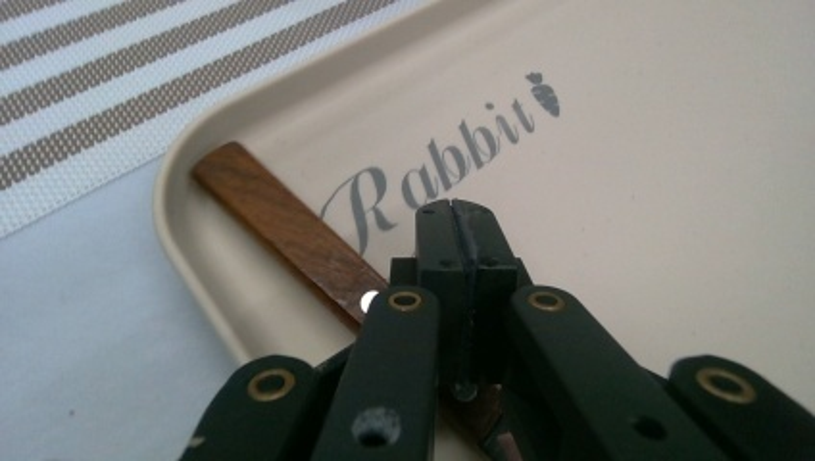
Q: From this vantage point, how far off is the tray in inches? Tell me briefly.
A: Depth: 5.2 inches.
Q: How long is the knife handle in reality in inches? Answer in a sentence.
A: I make the knife handle about 2.3 inches.
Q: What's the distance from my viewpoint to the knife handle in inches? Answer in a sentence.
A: Its depth is about 4.4 inches.
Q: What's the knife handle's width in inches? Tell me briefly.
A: Close to 0.6 inches.
